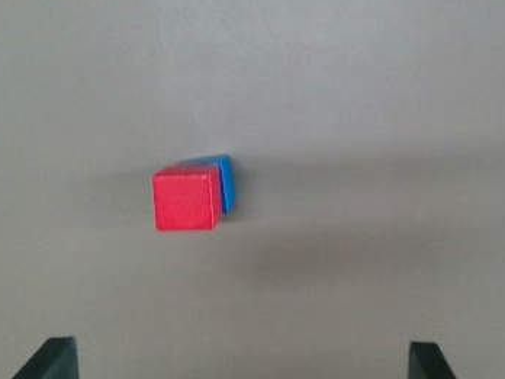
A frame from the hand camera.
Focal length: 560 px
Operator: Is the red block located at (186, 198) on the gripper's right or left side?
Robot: left
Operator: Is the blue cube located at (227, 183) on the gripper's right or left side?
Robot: left
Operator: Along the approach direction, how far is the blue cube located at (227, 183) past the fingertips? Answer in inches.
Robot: 14.4 inches
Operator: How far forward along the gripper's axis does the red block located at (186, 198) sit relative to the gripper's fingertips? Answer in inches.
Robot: 11.9 inches
